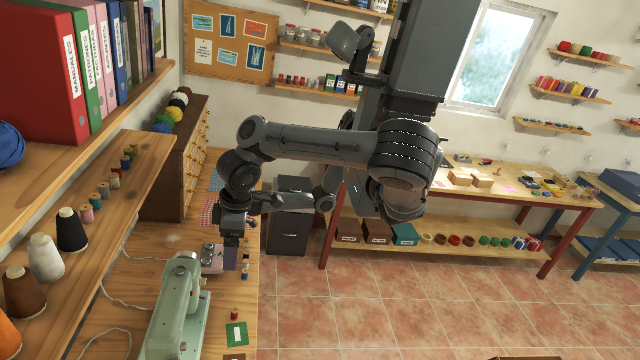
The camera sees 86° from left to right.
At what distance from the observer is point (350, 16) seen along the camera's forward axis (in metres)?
2.341

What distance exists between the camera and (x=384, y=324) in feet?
7.901

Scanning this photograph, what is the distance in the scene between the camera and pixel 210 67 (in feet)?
7.836

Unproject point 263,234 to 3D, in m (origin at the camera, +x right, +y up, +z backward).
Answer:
(-0.491, -0.473, -2.967)

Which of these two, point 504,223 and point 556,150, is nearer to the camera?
point 556,150

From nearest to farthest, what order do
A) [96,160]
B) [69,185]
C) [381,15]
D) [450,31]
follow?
[450,31]
[69,185]
[96,160]
[381,15]

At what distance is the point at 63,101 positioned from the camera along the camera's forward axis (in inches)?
24.71

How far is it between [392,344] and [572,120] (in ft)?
8.187

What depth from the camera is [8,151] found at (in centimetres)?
55.3

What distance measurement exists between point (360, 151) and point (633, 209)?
11.120ft

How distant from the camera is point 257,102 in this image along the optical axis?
8.444ft

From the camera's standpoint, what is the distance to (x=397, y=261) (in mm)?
3008

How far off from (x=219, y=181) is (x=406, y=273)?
1740mm

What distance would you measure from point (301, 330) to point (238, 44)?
1.963m

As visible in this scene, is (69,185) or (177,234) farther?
(177,234)

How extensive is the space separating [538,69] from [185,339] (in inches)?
120.00

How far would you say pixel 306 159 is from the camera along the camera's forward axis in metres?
0.618

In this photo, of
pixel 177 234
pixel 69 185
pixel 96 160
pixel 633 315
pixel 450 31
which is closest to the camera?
pixel 450 31

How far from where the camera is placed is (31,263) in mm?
735

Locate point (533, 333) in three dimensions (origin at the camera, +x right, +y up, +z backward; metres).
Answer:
(1.627, -1.170, -2.604)

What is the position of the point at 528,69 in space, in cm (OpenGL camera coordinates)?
(166.8, 88.4, -273.3)

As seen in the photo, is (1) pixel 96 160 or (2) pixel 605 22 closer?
(1) pixel 96 160

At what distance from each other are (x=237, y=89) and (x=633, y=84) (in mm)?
3297
